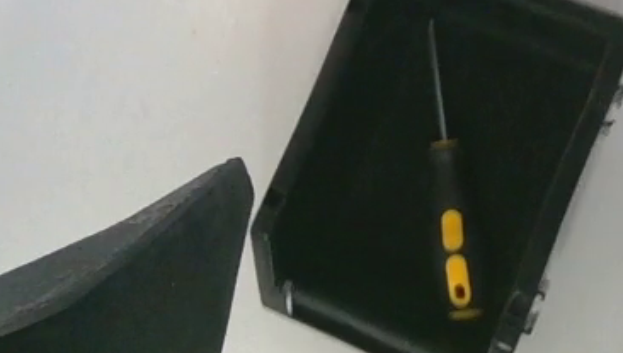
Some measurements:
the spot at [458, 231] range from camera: 33 centimeters
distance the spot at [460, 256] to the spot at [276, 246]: 8 centimeters
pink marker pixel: no pink marker in this image
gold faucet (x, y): not in view
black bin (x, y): [319, 99]
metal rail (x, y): not in the image
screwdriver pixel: [446, 220]
